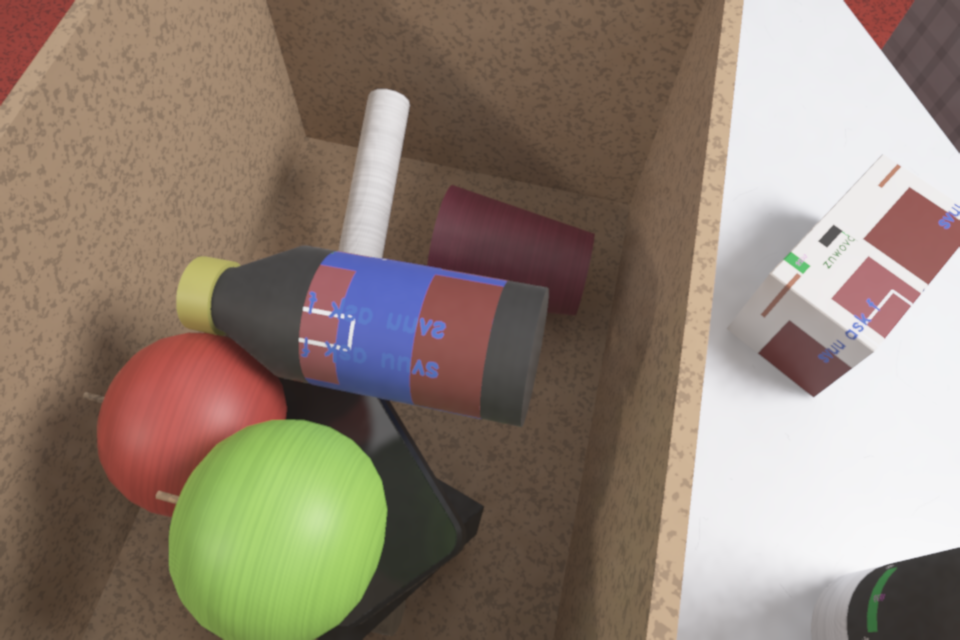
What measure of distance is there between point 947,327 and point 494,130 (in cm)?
33.1

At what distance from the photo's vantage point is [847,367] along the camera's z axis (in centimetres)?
40.6

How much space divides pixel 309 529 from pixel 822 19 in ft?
2.001

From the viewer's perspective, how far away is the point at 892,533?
1.356 ft

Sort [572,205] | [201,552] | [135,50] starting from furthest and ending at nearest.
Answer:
[572,205]
[135,50]
[201,552]

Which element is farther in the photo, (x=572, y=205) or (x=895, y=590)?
(x=572, y=205)

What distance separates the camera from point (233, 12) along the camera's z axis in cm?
38.6

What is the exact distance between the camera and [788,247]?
499 mm

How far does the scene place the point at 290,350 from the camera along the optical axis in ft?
0.833

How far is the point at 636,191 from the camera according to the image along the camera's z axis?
1.581 ft

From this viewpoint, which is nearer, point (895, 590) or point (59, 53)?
point (59, 53)

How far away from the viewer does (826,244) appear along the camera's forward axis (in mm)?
411

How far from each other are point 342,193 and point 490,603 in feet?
0.960

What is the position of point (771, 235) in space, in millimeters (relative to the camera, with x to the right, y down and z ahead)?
(208, -60, 503)

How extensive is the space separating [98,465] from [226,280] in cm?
15.5

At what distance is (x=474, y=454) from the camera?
42.5 centimetres

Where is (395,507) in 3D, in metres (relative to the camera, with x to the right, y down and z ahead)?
(-0.034, 0.076, 0.287)
